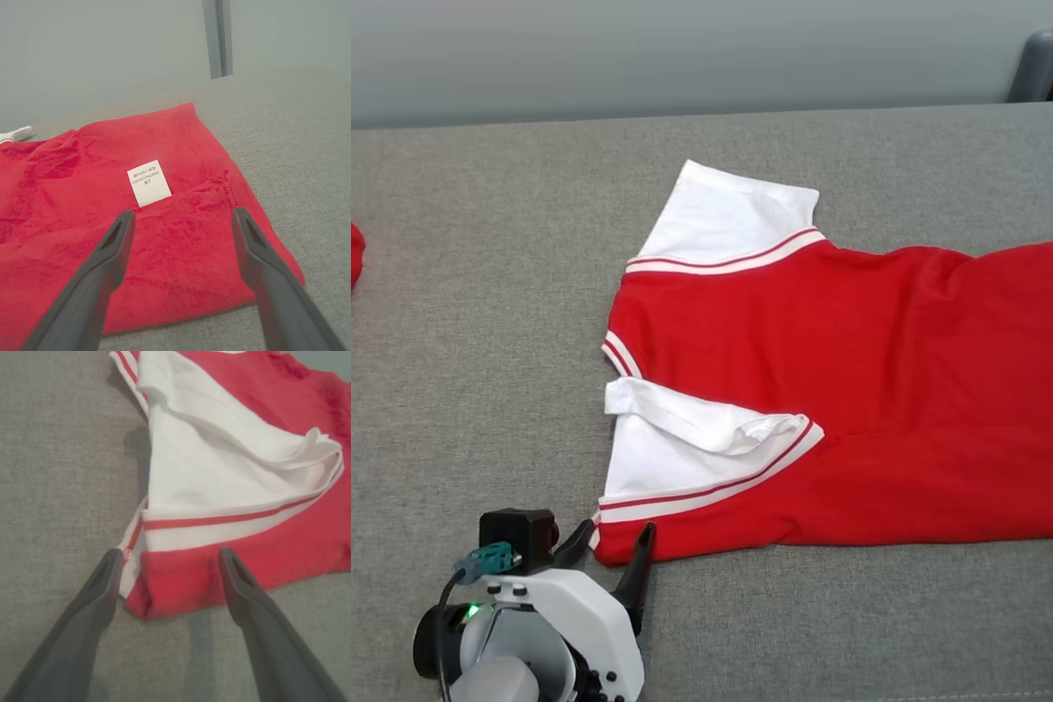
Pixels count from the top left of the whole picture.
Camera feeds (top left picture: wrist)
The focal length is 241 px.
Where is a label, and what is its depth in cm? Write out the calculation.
Position in the image: (149, 183)
Opposite edges: (141, 165), (155, 201)
Apparent span = √((155 − 141)² + (201 − 165)²) = 39 px
Physical span ≈ 2.9 cm
Distance from the camera = focal length × physical span ÷ apparent span = 241 × 2.9 ÷ 39 = 17.9 cm
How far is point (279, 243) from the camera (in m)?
0.15
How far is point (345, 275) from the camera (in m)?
0.14
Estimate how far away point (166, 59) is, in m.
0.62
